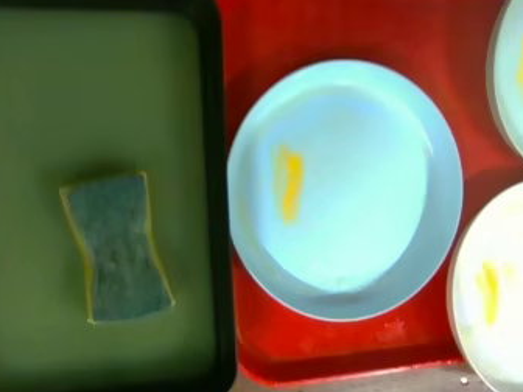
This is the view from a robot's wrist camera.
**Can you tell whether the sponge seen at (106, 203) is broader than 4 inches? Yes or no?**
No

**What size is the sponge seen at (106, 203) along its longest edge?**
3.6 inches

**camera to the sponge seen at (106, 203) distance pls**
12.8 inches

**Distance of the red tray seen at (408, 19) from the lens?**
15.5 inches

